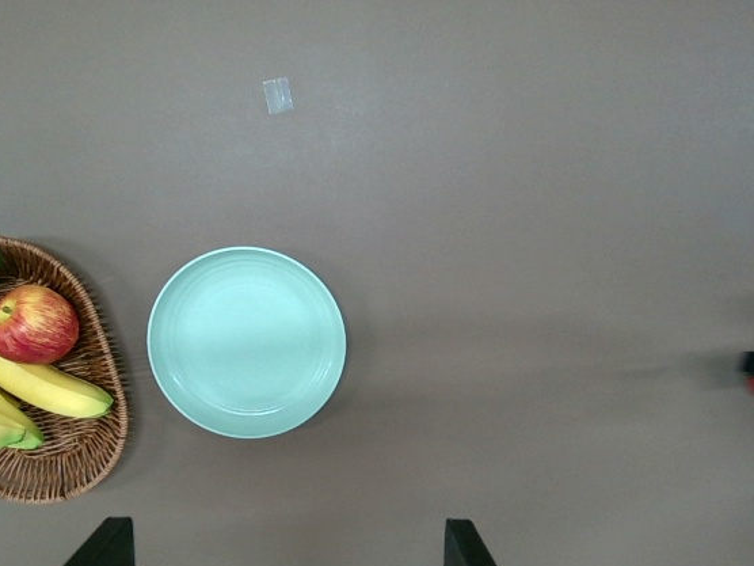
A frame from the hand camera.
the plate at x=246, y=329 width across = 19.8 centimeters
